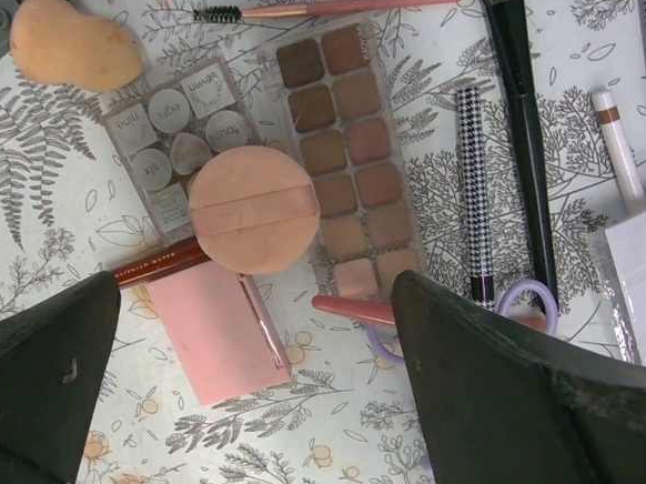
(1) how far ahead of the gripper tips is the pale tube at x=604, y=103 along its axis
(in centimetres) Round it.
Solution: About 9 centimetres
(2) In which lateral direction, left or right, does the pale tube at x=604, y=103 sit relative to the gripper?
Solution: Right
